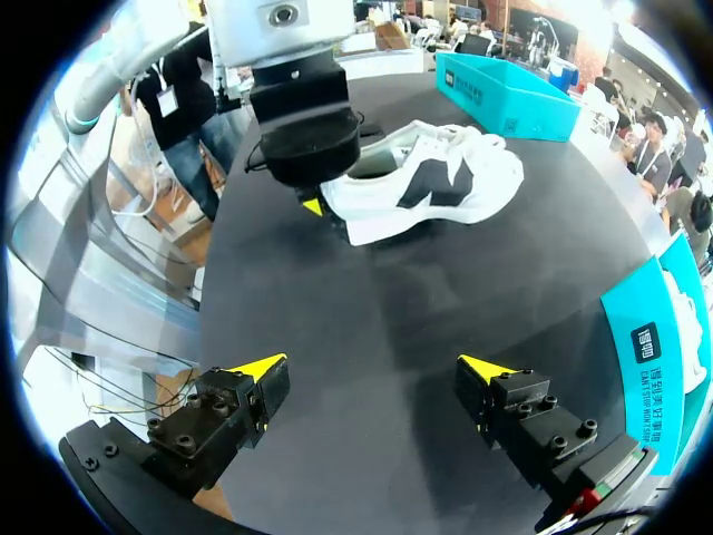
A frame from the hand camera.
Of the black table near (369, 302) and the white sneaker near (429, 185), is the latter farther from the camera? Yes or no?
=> No.
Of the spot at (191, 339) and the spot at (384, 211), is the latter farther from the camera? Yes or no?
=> No.
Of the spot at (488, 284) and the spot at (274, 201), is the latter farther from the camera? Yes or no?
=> Yes.
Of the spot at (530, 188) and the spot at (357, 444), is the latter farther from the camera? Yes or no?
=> No.
